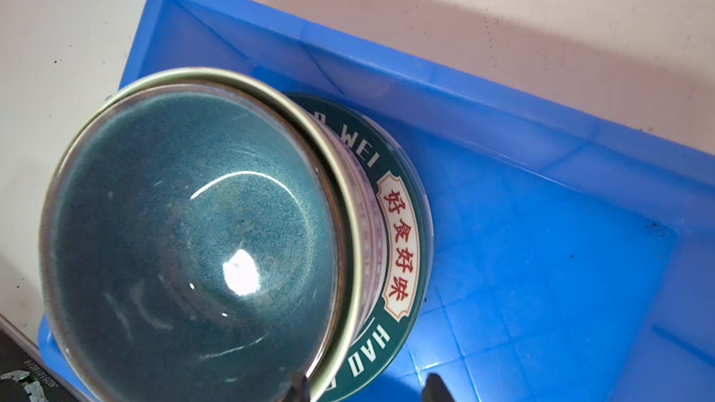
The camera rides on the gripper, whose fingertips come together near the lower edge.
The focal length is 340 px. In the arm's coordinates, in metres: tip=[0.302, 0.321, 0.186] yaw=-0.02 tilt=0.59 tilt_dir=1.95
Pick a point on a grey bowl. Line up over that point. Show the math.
Grey bowl: pixel (192, 250)
Where the gripper would land: (413, 297)
Gap right in the image: about -0.125 m
Gap up in the image: about 0.029 m
Image right, in the arm's axes = (cos(yaw), sin(yaw)) = (cos(-0.02), sin(-0.02)) = (1.000, -0.020)
Image up, in the arm's axes = (-sin(yaw), cos(yaw)) = (0.020, 1.000)
Move = gap right * image right + gap up * image up = -0.125 * (1.000, -0.020) + 0.029 * (0.020, 1.000) = (-0.124, 0.032) m
New position = tip + move = (0.302, 0.321) + (-0.124, 0.032) = (0.178, 0.353) m
Length of the move = sqrt((-0.124)^2 + 0.032^2) = 0.128 m
Lined up to begin with (within 0.02 m)? 0.128 >= 0.02, so no
